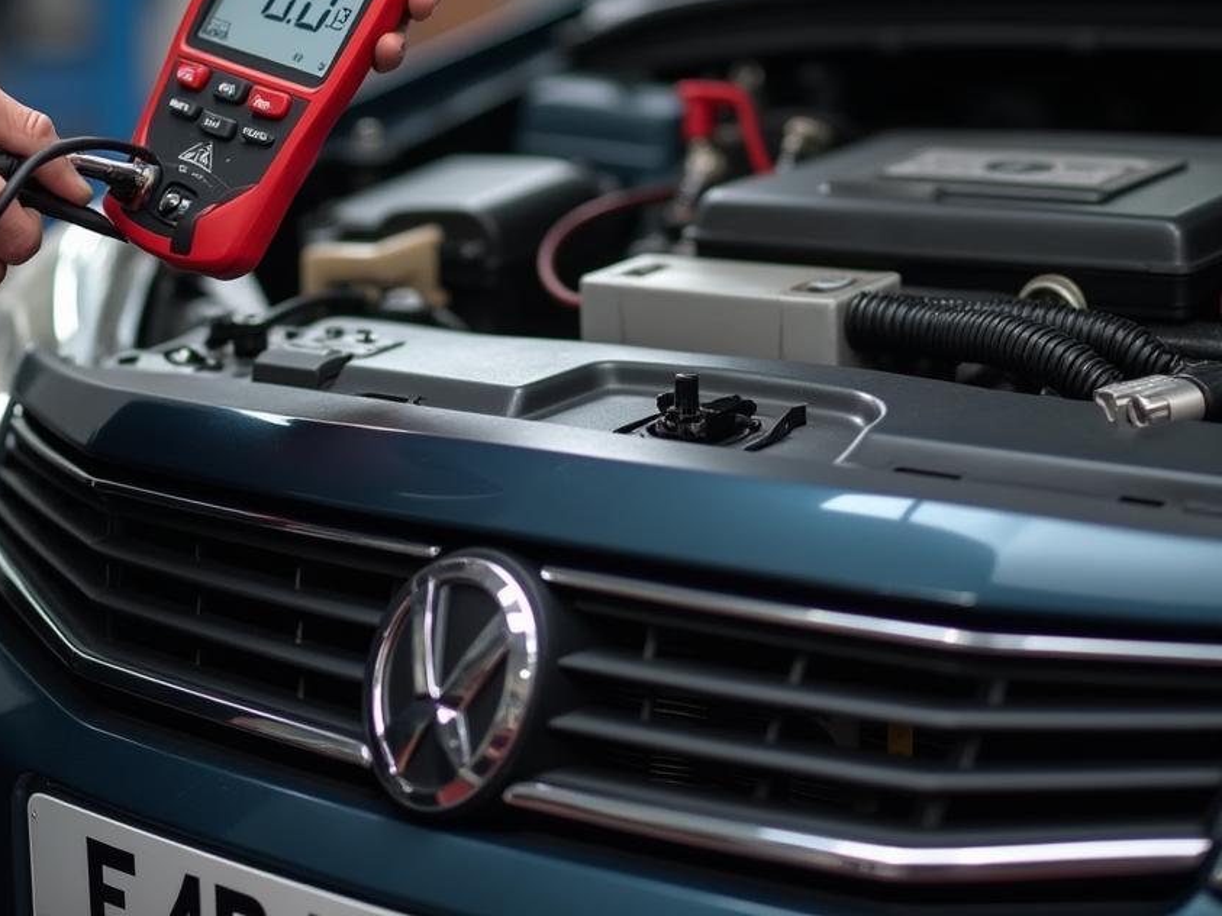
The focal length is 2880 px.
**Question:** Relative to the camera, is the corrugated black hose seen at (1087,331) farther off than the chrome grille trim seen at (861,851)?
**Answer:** yep

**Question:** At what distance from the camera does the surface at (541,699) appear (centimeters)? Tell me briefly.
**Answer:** The surface at (541,699) sits 152.5 cm from the camera.

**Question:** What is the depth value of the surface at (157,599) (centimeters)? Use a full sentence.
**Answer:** The surface at (157,599) has a depth from the camera of 173.6 cm.

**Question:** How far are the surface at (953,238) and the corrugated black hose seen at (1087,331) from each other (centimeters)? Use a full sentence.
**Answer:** A string stretched from the surface at (953,238) to the corrugated black hose seen at (1087,331) would measure 15.5 cm.

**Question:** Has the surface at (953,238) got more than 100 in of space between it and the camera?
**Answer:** nope

